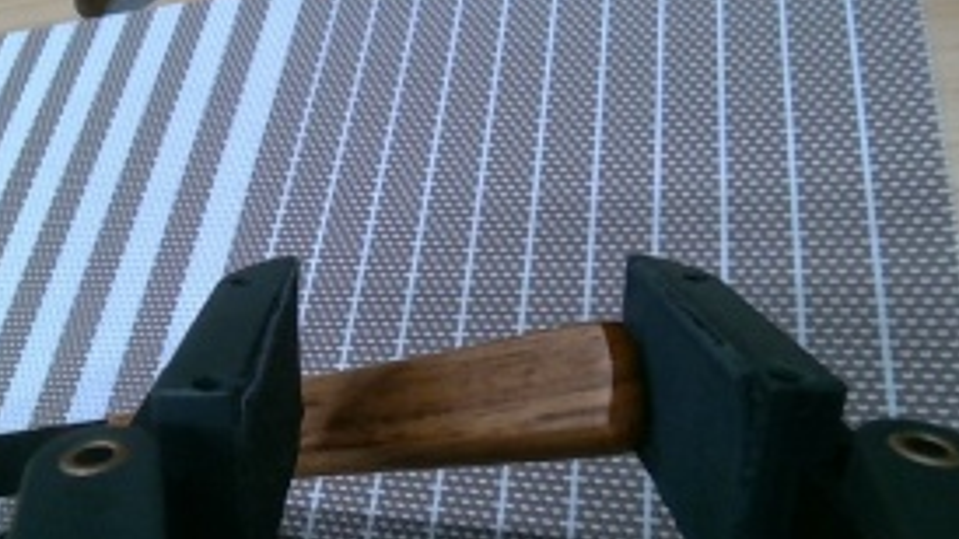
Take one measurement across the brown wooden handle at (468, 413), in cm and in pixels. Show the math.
True size ≈ 1.4 cm
Edge pixels: (462, 350), (473, 462)
Size in the image = √((473 − 462)² + (462 − 350)²) = 113 px
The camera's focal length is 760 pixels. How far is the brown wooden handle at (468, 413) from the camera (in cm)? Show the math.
Depth = focal length × true size / size in the image = 760 × 1.4 / 113 = 9.4 cm
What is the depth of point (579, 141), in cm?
17.0
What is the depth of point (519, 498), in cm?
14.0
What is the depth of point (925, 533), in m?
0.056
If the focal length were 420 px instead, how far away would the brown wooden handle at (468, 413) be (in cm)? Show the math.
Depth = focal length × true size / size in the image = 420 × 1.4 / 113 = 5.2 cm
